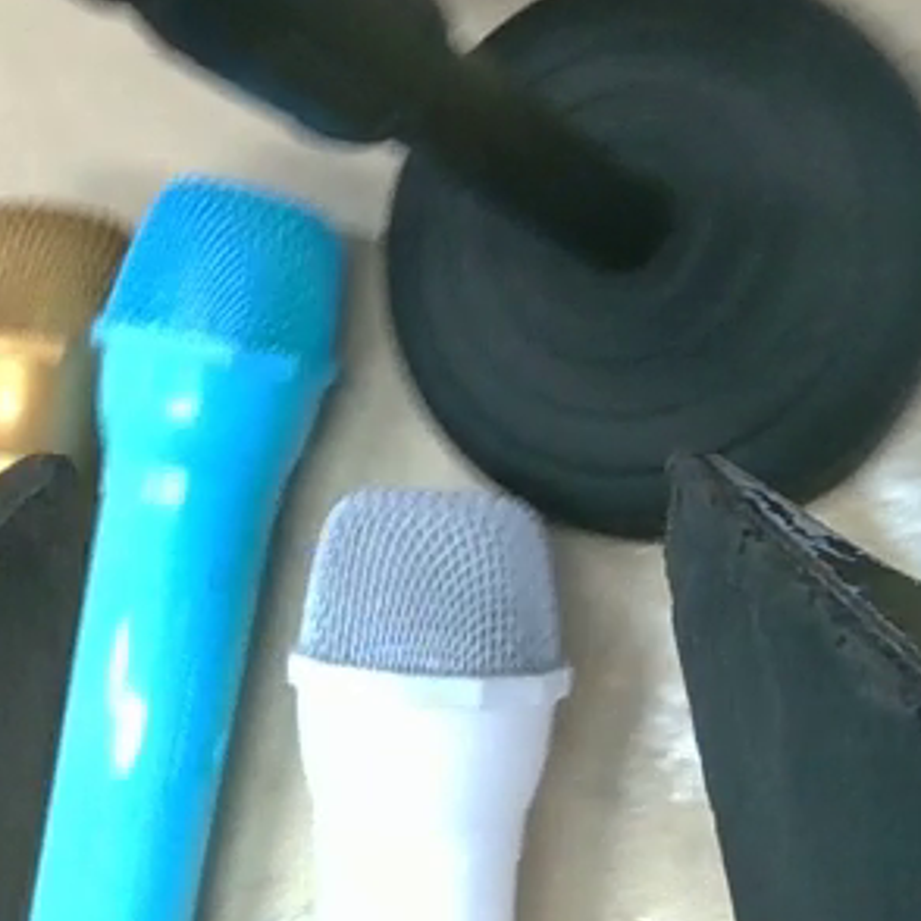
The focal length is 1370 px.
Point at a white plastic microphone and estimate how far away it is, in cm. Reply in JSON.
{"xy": [424, 803], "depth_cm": 22.0}
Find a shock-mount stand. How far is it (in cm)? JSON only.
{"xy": [718, 214], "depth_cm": 23.8}
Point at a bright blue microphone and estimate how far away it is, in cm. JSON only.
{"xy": [170, 556], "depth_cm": 26.2}
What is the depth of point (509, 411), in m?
0.253
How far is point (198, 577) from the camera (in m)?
0.263
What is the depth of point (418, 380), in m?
0.266
